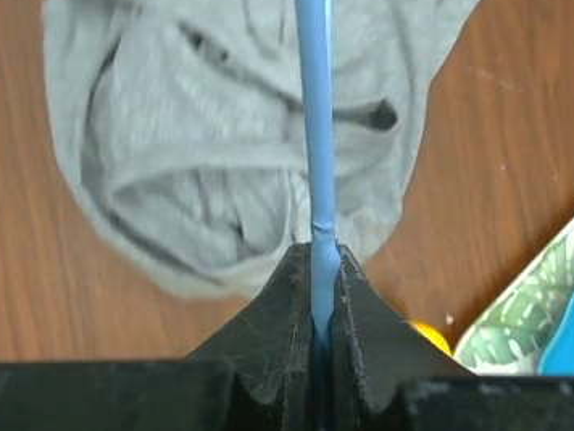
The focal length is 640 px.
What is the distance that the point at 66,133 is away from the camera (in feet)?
1.212

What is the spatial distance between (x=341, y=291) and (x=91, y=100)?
0.912 ft

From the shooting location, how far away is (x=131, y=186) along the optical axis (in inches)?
12.52

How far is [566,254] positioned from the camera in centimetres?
40.8

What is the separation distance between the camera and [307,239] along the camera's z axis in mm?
347

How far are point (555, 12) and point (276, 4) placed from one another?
198mm

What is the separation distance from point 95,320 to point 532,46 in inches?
12.92

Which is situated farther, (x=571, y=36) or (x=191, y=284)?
(x=571, y=36)

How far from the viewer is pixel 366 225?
1.232 feet

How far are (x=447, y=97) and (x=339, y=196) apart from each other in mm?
101

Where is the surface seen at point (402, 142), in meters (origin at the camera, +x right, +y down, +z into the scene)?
(0.071, -0.045, 0.388)

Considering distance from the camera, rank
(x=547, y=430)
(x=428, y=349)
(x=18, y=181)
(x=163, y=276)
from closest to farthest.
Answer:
(x=547, y=430), (x=428, y=349), (x=163, y=276), (x=18, y=181)

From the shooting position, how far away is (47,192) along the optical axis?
0.389m

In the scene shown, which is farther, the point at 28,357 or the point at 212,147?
the point at 28,357

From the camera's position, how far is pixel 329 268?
0.122 meters

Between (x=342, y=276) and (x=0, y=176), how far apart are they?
324mm

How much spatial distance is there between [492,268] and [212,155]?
0.206 meters

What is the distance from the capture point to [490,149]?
1.332 feet

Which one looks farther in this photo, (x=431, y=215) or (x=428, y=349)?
(x=431, y=215)

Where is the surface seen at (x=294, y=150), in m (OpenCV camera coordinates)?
(0.004, -0.035, 0.340)

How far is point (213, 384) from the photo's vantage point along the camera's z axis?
3.9 cm

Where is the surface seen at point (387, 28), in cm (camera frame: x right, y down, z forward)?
(6.1, -11.4, 37.8)

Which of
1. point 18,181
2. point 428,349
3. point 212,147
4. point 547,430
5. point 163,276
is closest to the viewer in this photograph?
point 547,430
